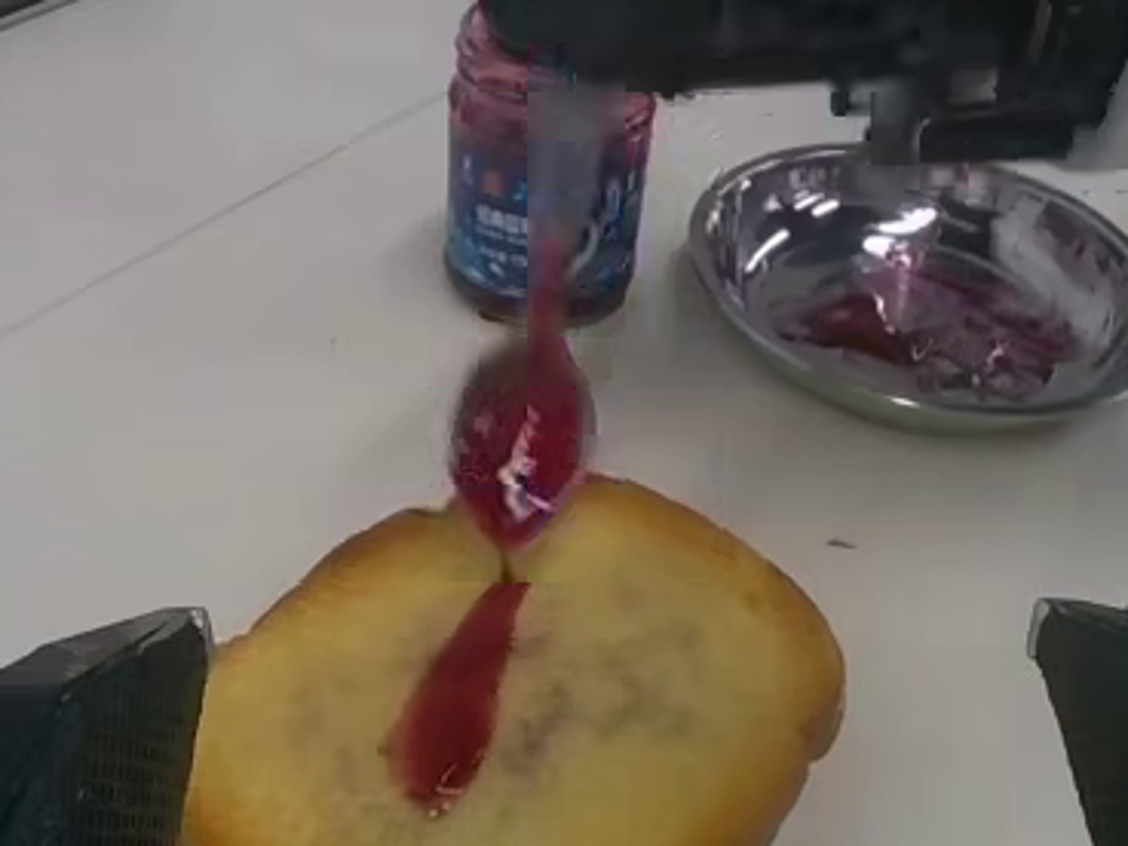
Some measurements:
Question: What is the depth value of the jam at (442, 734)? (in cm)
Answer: Estimated at 22.4 centimeters.

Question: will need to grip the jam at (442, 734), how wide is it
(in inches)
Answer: 0.6 inches, roughly.

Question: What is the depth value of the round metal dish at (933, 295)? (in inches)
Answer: I'd say 14.2 inches.

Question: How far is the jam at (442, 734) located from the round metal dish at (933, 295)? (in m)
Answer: 0.222 meters

